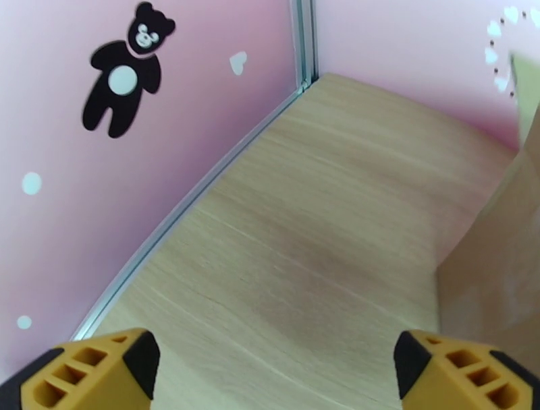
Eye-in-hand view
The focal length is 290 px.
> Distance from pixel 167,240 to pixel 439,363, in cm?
28.6 centimeters
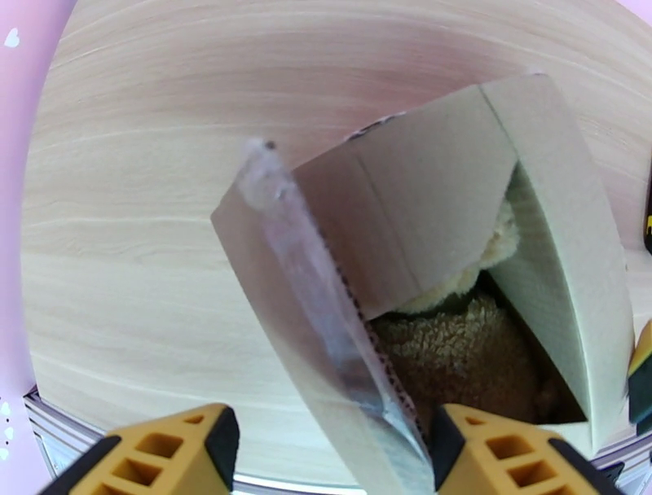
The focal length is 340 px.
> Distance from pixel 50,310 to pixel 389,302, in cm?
42.9 centimeters
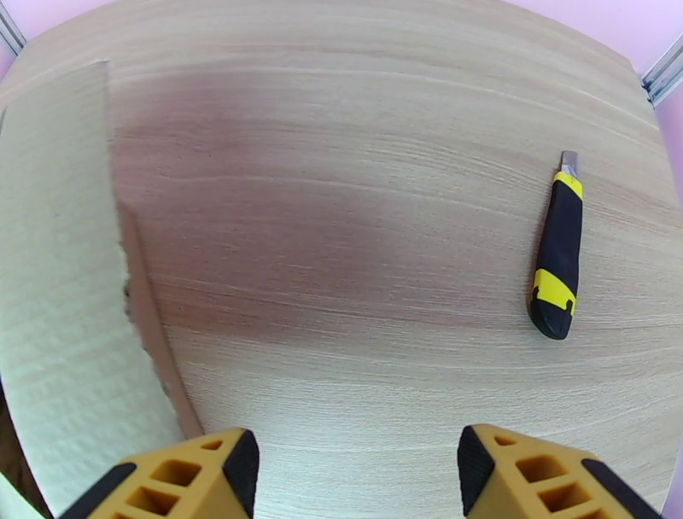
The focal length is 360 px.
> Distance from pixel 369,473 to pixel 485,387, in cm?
10.2 centimeters
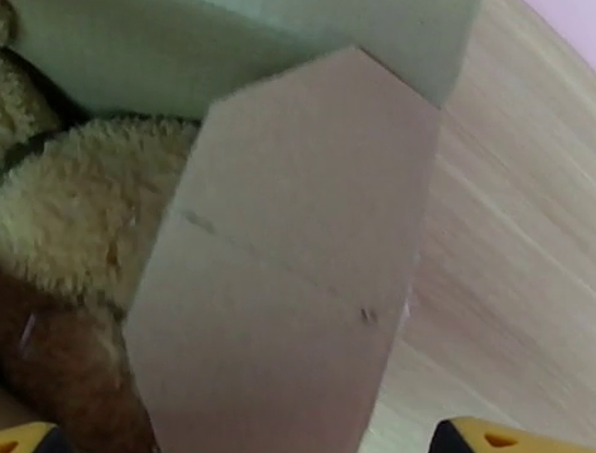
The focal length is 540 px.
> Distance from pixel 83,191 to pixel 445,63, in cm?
12.5 centimeters
